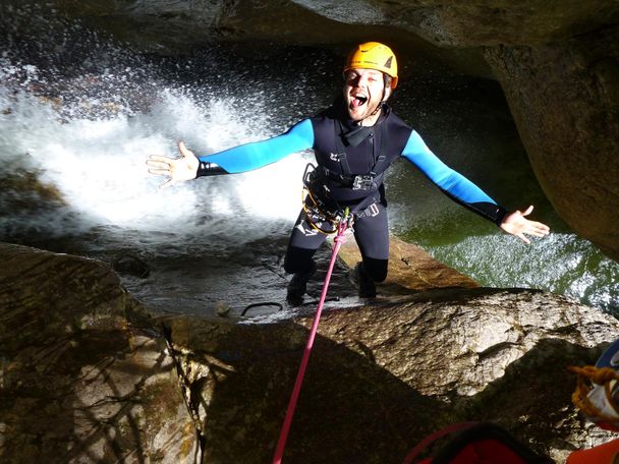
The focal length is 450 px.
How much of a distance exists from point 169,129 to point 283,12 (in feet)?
7.97

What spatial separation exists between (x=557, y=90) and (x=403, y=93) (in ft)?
10.7

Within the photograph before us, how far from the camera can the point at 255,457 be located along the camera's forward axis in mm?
2164

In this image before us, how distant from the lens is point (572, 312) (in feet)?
9.48

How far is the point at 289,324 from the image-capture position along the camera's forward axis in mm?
2805

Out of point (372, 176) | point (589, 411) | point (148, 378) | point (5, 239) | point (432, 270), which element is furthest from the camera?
point (432, 270)

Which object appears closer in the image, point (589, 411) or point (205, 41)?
point (589, 411)

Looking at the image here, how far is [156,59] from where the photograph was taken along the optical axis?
6051 mm

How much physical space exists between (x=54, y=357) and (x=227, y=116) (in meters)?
5.24

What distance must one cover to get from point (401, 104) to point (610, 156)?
12.2ft

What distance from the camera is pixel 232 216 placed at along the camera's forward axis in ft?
20.2

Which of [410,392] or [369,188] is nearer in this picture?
[410,392]

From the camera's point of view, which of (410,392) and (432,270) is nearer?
(410,392)

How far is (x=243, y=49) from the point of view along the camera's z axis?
6004 mm

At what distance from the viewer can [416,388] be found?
7.93ft

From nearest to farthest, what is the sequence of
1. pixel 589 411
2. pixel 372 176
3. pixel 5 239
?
pixel 589 411 → pixel 372 176 → pixel 5 239

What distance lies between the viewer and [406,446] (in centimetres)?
217

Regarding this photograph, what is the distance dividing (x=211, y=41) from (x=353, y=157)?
357 cm

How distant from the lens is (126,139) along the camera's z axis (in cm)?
630

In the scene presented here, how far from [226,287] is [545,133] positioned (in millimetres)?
3282

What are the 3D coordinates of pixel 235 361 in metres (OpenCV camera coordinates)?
(-0.40, 0.71, 2.48)

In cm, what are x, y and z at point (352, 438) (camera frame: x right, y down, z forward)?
(21, 101, 222)

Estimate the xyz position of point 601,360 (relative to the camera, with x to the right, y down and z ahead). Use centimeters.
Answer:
(96, 42, 149)
